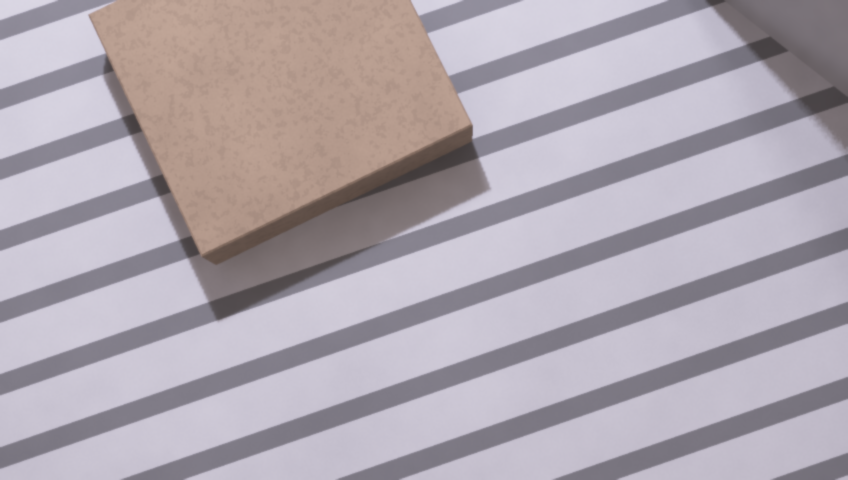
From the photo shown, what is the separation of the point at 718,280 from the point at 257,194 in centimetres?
20.0

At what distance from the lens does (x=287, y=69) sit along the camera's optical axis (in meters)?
0.605

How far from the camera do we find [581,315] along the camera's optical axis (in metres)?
0.628

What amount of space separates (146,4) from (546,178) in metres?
0.185

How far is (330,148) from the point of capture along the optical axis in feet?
1.973

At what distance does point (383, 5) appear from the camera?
1.993 feet

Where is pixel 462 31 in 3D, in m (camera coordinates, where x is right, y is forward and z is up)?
(0.017, 0.644, 0.091)

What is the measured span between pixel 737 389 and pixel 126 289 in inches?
10.45

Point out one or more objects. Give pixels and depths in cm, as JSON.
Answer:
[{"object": "box", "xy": [279, 105], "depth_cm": 60.4}]

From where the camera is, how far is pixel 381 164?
600mm

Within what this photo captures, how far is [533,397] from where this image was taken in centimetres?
62.5

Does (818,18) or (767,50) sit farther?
(767,50)

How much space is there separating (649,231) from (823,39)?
0.107 m

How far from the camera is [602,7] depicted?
64.3cm

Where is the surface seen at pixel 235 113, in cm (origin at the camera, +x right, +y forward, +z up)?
(-7.8, 60.4, 5.2)

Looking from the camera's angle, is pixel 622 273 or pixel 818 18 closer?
pixel 818 18

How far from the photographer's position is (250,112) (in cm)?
60.4
